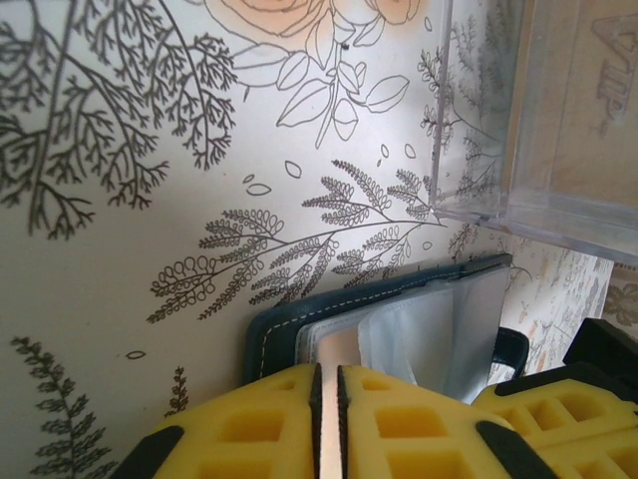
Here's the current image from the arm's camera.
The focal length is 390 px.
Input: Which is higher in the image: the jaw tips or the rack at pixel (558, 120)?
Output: the rack at pixel (558, 120)
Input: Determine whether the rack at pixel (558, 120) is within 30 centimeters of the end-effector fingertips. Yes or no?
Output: yes
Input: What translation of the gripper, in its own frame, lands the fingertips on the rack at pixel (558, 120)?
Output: 7.4 centimeters right; 5.2 centimeters up; 5.9 centimeters forward
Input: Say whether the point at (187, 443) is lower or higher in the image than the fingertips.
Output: lower
